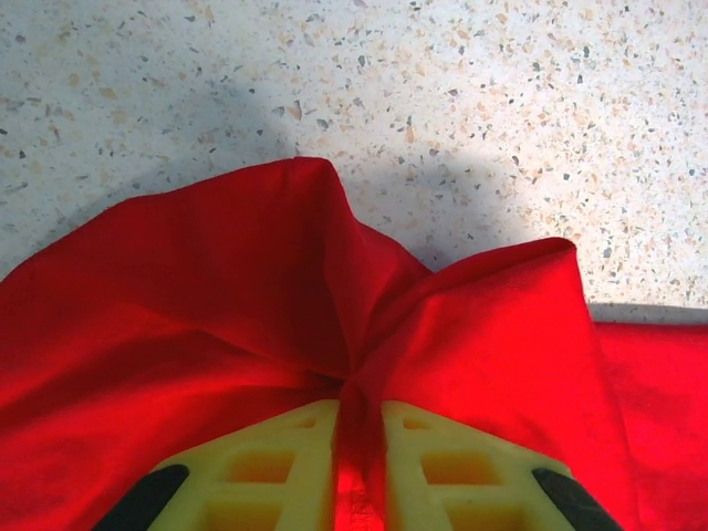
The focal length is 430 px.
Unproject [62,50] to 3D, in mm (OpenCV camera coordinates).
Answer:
(-80, -59, 117)

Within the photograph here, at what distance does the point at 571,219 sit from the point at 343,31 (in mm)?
115

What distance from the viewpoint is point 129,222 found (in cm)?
11.9

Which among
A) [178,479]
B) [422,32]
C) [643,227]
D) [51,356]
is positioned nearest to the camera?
[178,479]

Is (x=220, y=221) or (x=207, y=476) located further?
(x=220, y=221)

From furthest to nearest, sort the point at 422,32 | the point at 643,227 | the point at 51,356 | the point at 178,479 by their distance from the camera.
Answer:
the point at 643,227, the point at 422,32, the point at 51,356, the point at 178,479

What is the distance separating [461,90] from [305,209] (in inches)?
2.98

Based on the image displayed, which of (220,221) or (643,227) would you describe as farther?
(643,227)

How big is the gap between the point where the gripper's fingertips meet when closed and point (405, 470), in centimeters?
3.0

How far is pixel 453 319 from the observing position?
12.7 cm

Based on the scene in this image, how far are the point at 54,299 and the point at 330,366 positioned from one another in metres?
0.08

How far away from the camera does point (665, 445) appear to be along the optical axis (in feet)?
0.62

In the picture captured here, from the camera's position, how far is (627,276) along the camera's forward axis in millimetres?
187

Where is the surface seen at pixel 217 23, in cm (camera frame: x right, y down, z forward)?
(-4.1, -7.3, 12.9)

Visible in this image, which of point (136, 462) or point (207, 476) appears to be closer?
point (207, 476)

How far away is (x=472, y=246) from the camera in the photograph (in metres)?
0.16

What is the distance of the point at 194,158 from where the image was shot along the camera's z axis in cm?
12.9

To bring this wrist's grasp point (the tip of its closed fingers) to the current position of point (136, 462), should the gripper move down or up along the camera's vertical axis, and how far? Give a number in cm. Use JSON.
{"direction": "down", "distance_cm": 2.3}

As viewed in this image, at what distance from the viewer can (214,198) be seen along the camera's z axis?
0.13 meters

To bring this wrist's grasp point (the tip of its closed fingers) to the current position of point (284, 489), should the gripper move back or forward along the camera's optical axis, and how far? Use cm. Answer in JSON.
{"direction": "back", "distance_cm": 3.4}

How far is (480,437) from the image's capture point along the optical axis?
0.239 feet

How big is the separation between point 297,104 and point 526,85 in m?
0.09

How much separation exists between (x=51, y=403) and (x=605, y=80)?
227 mm

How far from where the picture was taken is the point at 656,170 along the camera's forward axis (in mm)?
190

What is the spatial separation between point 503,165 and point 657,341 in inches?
4.12

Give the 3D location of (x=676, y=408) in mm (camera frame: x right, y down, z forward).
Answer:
(143, 64, 189)

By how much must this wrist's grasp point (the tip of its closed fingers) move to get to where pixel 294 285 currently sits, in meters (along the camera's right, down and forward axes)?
(-0.019, -0.028, 0.039)
